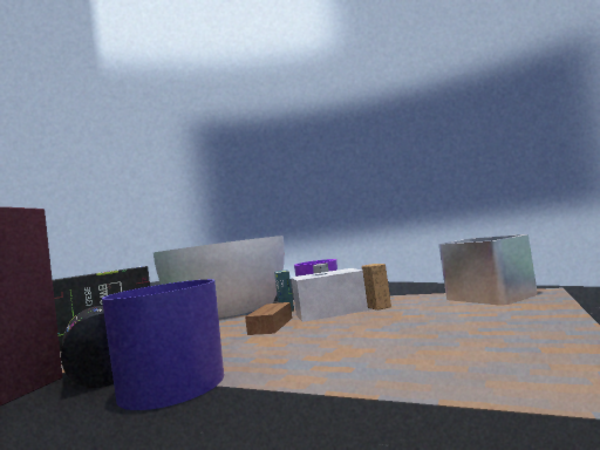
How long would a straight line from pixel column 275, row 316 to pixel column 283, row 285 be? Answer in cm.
10
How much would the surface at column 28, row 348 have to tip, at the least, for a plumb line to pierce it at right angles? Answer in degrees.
90
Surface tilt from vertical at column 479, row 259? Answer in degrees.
0
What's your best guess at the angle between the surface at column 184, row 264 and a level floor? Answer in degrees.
85
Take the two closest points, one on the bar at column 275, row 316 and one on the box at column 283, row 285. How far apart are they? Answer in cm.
4
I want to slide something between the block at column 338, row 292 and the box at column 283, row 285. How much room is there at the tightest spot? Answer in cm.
3
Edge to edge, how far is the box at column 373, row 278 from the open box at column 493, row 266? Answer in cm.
7
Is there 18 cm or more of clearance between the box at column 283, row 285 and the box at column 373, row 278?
No.
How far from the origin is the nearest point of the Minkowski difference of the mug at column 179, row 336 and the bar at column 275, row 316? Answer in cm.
6
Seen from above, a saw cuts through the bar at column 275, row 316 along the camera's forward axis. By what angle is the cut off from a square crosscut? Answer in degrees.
75
